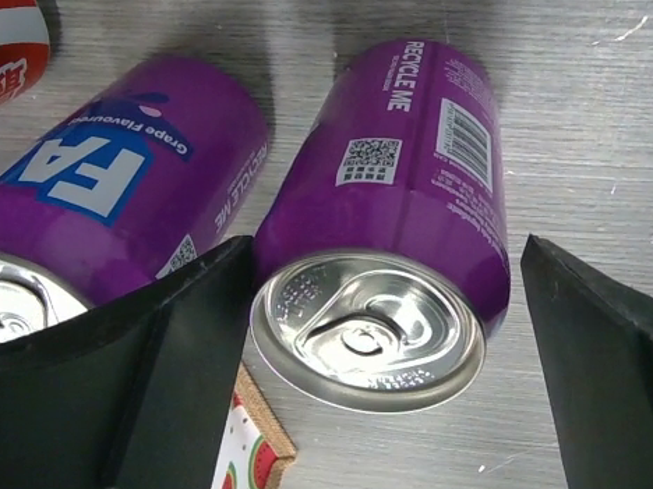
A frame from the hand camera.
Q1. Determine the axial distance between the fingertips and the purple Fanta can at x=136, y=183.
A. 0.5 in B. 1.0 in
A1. A.

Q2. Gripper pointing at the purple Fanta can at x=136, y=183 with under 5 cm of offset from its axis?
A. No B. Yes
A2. A.

